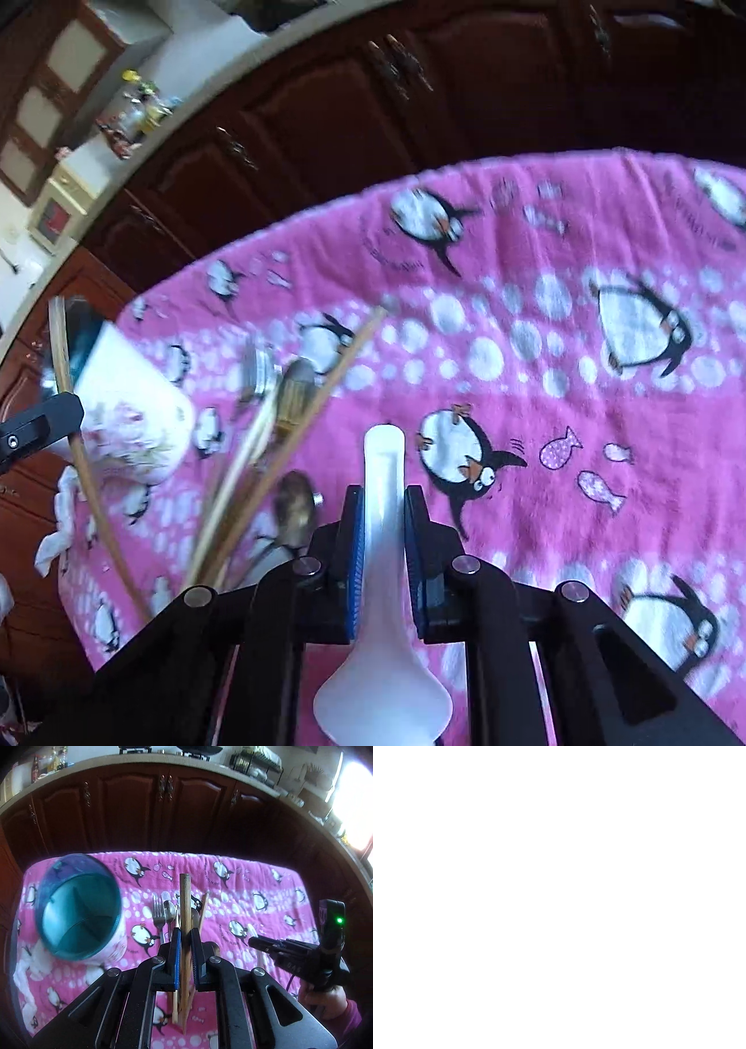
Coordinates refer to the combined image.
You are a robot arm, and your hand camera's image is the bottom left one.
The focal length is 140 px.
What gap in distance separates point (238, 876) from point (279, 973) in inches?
9.67

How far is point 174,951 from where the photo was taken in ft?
0.29

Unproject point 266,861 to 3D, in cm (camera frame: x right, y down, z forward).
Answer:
(63.9, -29.2, 97.5)

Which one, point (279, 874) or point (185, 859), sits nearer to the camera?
point (185, 859)

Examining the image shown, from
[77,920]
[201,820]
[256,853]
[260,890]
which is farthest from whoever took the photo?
[256,853]

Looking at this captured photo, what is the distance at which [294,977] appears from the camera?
0.742ft

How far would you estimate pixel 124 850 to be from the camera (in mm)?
839

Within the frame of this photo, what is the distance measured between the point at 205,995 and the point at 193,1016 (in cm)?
4.3

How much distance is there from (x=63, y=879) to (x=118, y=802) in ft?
2.16

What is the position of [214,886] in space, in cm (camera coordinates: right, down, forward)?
(6.5, -2.6, 31.1)

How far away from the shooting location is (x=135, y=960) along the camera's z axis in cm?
21.0

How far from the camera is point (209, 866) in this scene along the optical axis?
304 millimetres

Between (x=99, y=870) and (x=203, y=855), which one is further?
(x=203, y=855)

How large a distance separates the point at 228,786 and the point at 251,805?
22.7 centimetres

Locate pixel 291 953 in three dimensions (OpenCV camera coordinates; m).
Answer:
(0.145, 0.074, 0.145)

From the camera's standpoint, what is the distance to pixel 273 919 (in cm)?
31.6

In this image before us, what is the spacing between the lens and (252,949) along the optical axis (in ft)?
0.85

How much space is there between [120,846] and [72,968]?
0.80 m

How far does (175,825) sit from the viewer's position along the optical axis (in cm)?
79.1

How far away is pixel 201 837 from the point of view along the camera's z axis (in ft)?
2.99

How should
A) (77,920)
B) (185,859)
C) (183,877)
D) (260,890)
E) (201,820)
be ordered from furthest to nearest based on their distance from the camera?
(201,820), (260,890), (185,859), (77,920), (183,877)

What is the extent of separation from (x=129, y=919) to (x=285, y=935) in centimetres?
36.3

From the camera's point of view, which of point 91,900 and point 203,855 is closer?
point 91,900
